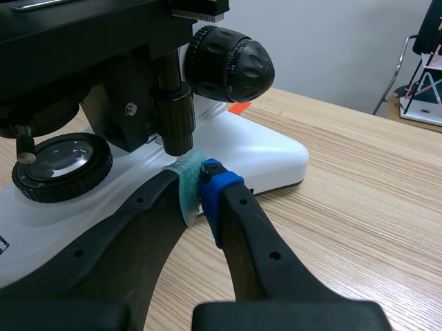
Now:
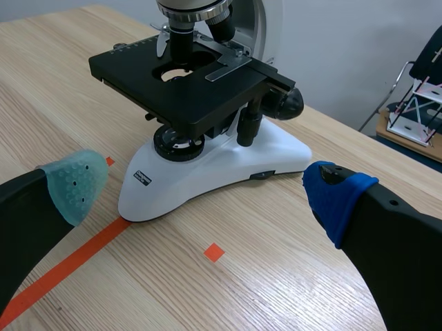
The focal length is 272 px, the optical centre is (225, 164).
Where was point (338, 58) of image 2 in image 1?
[328, 50]
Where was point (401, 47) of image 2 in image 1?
[397, 24]
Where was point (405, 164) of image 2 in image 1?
out of view
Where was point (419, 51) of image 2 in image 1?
[420, 23]
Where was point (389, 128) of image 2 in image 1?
[403, 115]
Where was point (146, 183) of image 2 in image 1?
[1, 252]
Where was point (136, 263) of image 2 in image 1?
out of view
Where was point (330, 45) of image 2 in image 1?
[316, 37]
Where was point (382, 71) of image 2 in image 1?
[381, 55]
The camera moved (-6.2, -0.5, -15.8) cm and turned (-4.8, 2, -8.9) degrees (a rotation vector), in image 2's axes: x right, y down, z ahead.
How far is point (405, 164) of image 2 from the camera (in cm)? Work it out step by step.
Match in image 1: out of view, so can't triangulate
Depth by eye ≈ 50.3 cm
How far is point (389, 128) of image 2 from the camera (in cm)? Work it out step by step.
Match in image 1: (403, 115)
Lens distortion: small
Without the rotation = (403, 115) rotated by (4.8, -2, 8.9) degrees = (399, 120)
Disparity in x = 399 - 389 = 10 px
Pixels from centre = 399 - 225 = 174 px
Depth = (focal length · move right - pixels from centre · move ahead) / disparity = (272 · (-6.2) - 174 · (-15.8)) / 10 = (-1686.4 - (-2749.2)) / 10 = 1062.8 / 10 = 106.3 cm
